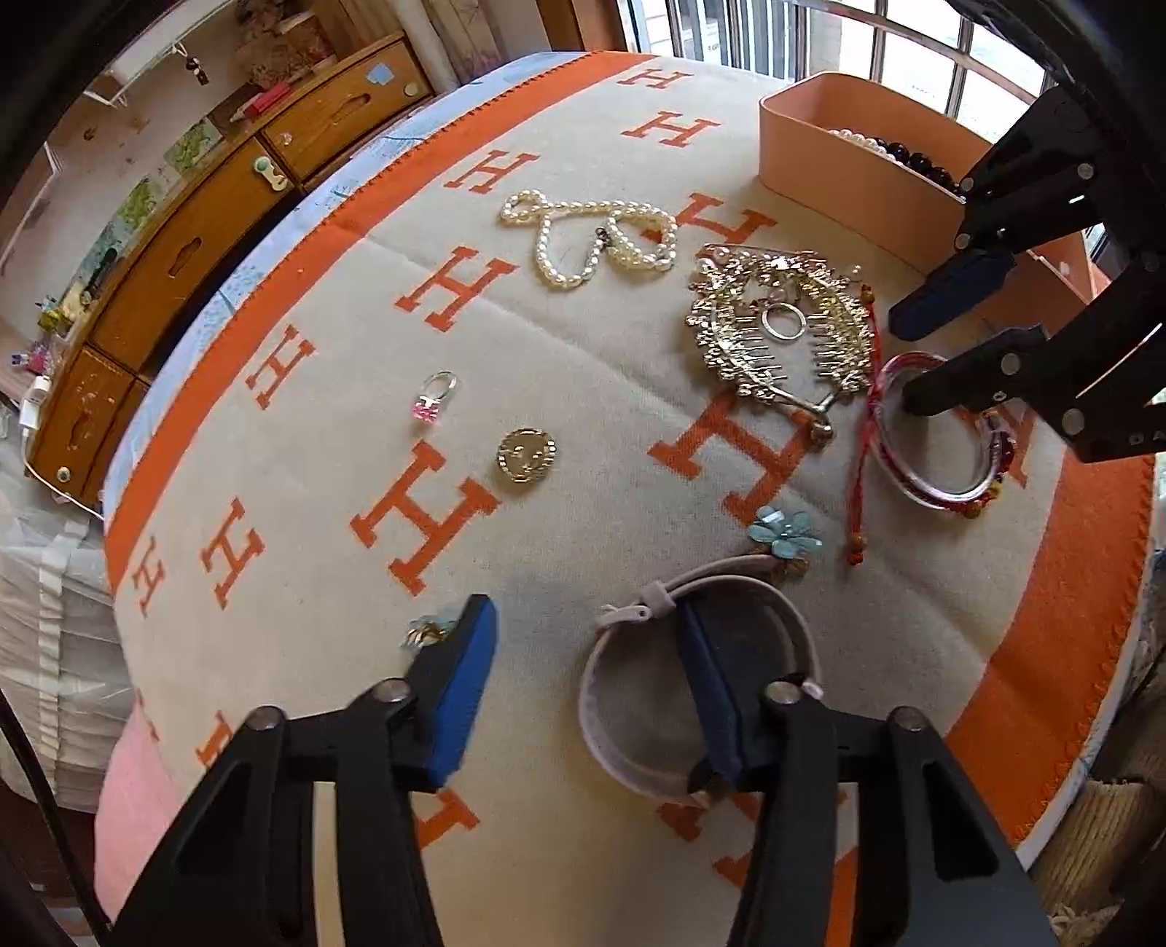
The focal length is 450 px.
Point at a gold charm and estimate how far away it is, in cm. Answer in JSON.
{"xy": [528, 449], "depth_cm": 15.2}
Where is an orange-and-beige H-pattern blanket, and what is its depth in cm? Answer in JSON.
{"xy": [289, 517], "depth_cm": 17.0}
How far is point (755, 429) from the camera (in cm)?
13.8
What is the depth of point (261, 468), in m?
0.184
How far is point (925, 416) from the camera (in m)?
0.124
